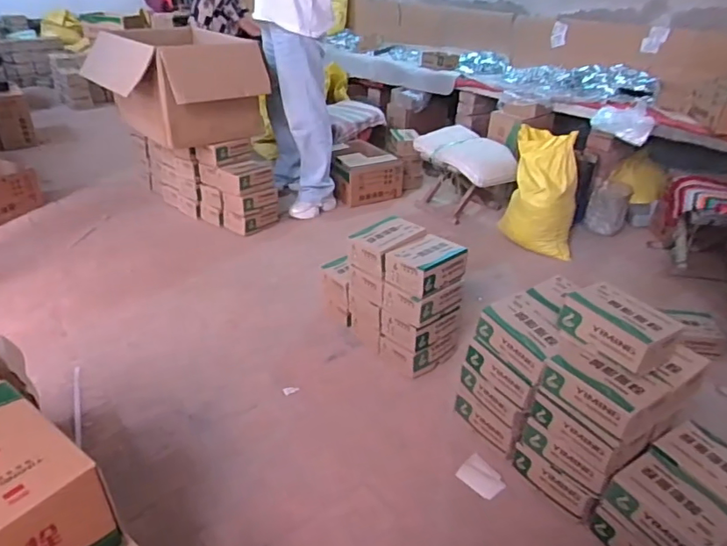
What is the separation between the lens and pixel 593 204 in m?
2.282

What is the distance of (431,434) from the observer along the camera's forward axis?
1214 millimetres

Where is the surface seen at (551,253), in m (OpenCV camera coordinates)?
(0.763, -0.080, 2.102)

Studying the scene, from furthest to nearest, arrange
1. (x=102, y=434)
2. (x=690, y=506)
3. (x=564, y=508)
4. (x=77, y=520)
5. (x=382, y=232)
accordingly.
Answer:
(x=382, y=232), (x=102, y=434), (x=564, y=508), (x=690, y=506), (x=77, y=520)

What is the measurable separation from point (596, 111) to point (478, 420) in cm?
151.5

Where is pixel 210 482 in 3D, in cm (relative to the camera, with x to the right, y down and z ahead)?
(-32.9, 44.9, 111.1)

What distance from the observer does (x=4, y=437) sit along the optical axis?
736mm

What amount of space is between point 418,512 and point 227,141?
1.530m

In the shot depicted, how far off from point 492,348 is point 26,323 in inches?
53.47

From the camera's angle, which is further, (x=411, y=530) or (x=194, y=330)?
(x=194, y=330)

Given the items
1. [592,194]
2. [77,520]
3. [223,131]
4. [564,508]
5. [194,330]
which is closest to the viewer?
[77,520]

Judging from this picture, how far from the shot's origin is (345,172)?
2394 mm

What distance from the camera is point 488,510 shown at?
1102mm

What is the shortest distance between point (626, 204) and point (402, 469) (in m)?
1.777

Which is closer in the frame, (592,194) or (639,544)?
(639,544)

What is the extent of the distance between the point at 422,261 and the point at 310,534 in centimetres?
66.0

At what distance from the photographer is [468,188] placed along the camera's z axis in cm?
239.0

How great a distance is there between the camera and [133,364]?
143.4 centimetres

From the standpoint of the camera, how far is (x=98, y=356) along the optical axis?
146.1 centimetres

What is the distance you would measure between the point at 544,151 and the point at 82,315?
1.677 m

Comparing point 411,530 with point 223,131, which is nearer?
point 411,530

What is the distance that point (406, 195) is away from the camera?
2.508 meters

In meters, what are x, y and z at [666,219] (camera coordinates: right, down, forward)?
(1.301, -0.227, 2.215)
